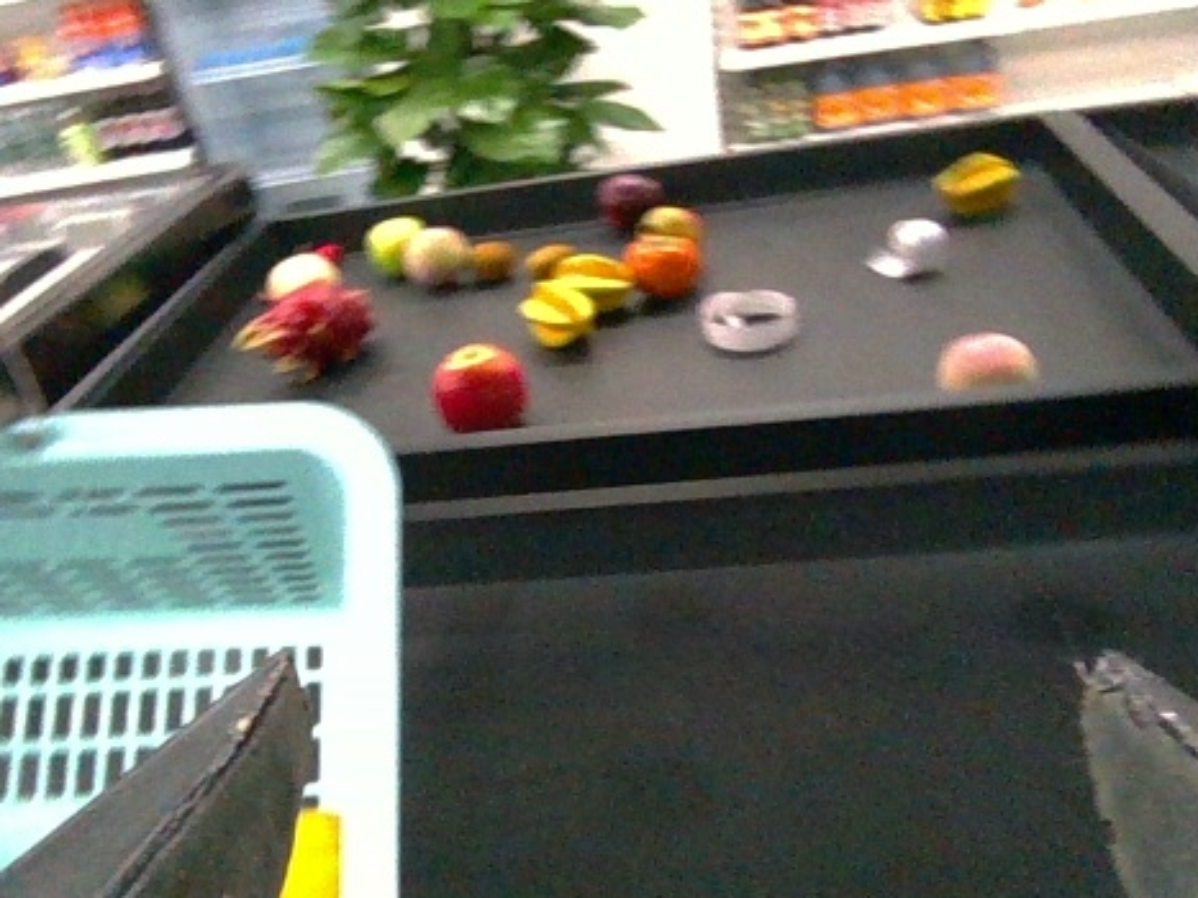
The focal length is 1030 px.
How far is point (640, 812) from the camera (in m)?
0.632
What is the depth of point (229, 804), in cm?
8.2
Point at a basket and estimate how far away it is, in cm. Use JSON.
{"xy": [6, 609], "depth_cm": 48.0}
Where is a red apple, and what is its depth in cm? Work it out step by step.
Location: (478, 386)
Edges: (435, 393), (524, 381)
Apparent size = sqrt((524 - 435)^2 + (393 - 381)^2) = 90 px
Actual size: about 9.0 cm
Distance = focal length * actual size / apparent size = 1030 * 9.0 / 90 = 103.0 cm
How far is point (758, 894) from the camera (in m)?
0.576
